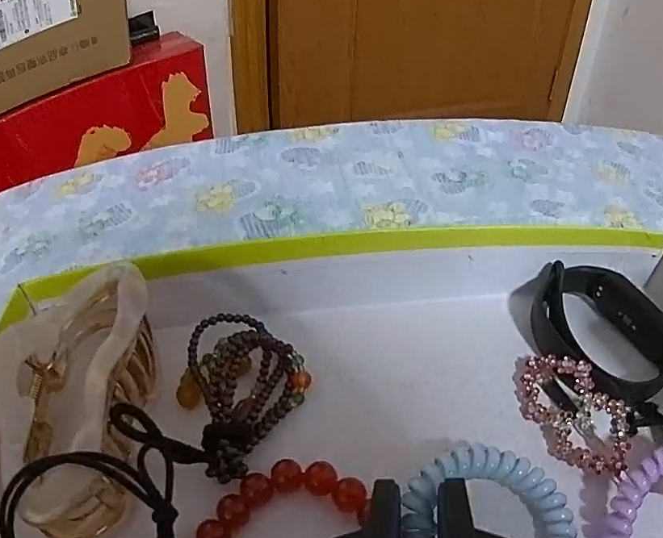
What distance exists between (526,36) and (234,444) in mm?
1215

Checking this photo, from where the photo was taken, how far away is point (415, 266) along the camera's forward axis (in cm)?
18.7

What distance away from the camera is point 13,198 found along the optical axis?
0.964 ft

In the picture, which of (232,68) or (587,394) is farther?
(232,68)

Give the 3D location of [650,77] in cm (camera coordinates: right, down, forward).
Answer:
(79.8, -55.5, 105.2)

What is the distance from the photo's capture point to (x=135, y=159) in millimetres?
310

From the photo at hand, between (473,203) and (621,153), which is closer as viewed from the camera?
(473,203)

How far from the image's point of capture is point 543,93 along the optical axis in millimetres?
1207

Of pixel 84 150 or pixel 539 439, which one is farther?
pixel 84 150

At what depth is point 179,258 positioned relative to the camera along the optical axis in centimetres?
17.7

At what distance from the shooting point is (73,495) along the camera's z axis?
105mm

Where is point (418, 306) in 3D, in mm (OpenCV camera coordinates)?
(34, 15, 192)

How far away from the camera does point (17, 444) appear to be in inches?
4.55

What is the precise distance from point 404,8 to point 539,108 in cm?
56.3

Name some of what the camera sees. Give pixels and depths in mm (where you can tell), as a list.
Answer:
- green-edged tray [343,237]: 180 mm
- black band [610,327]

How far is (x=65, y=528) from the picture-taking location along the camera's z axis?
0.11 meters

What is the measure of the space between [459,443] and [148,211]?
20.1cm

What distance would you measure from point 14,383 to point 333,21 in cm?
86.3
